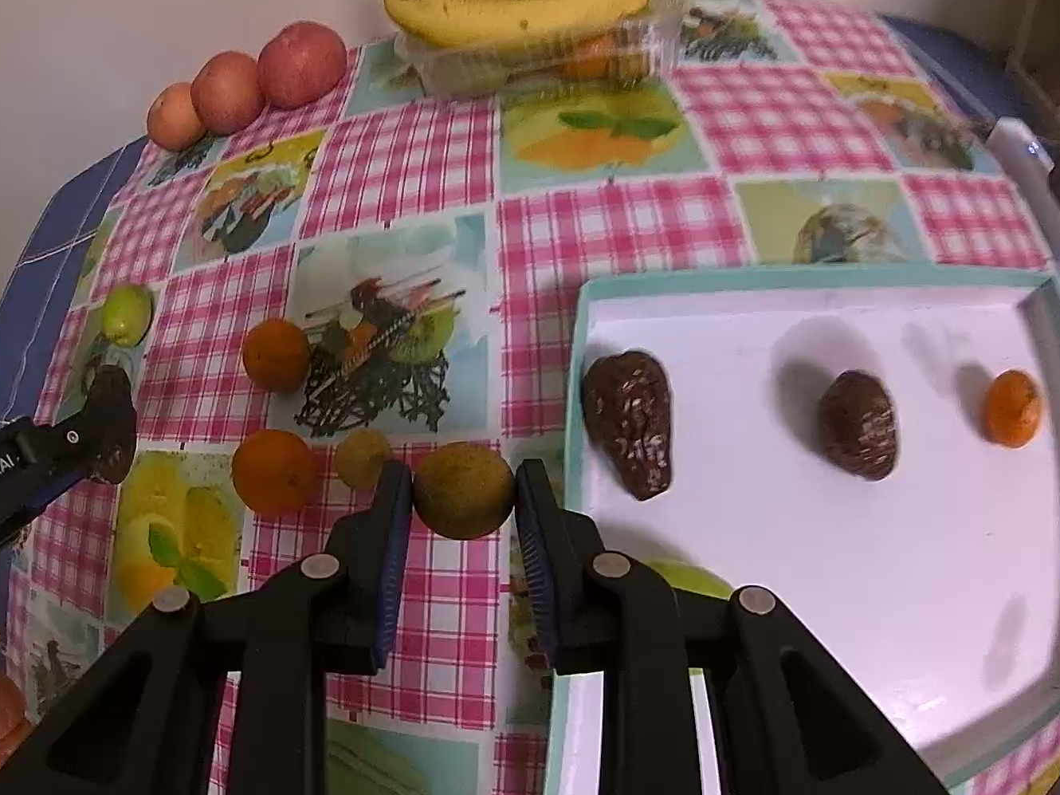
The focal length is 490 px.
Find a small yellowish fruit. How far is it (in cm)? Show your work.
Position in the image: (363, 457)
Endpoints: (342, 483), (380, 432)
Span in the image = √((380 − 342)² + (483 − 432)²) = 64 px
Physical span ≈ 2.8 cm
Distance = focal length × physical span ÷ span in the image = 490 × 2.8 ÷ 64 = 21.4 cm
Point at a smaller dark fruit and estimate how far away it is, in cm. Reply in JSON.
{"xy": [859, 413], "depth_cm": 13.5}
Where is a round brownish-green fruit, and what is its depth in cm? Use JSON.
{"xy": [465, 491], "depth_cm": 11.6}
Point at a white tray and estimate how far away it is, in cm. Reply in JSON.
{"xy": [819, 567], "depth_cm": 13.8}
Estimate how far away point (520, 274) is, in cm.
23.6
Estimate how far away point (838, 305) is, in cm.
17.4
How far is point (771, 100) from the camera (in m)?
0.24
